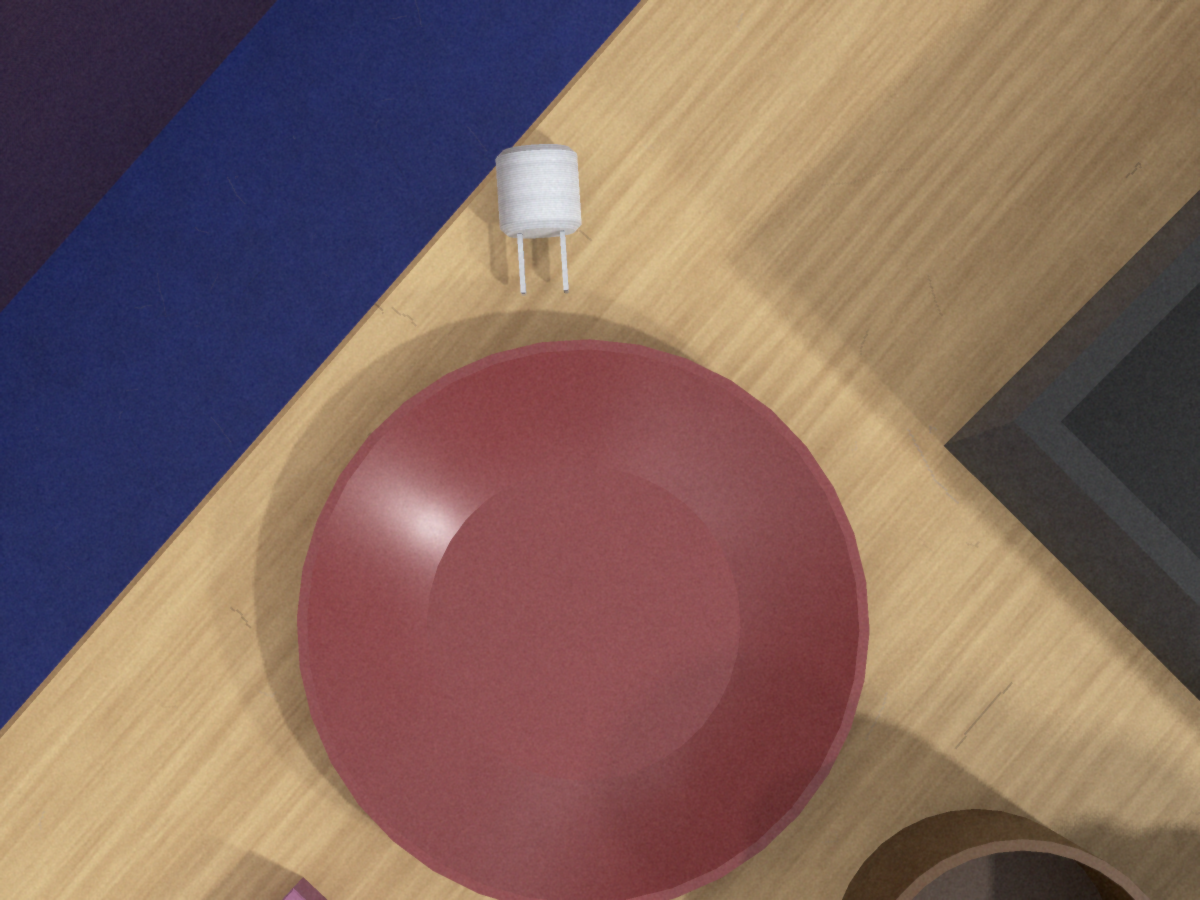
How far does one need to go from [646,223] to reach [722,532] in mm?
97

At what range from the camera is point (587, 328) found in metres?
0.708

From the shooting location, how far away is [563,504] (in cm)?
70.1

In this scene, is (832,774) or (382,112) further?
(382,112)

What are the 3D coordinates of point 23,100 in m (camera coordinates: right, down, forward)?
(-0.323, -0.196, 1.311)

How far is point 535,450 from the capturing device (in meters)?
0.699

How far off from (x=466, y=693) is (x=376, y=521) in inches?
2.31

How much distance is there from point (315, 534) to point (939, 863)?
20.2cm

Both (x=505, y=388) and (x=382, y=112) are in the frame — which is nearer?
(x=505, y=388)

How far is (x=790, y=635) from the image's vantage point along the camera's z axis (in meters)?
0.692

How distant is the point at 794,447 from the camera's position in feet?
2.235

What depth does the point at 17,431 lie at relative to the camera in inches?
61.63

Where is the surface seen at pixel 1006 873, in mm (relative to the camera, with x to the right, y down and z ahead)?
(121, 126, 696)

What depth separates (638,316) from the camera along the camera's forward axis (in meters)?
0.708

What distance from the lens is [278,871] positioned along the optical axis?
2.296ft

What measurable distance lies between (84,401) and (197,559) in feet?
2.930

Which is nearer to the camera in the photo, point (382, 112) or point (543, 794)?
point (543, 794)
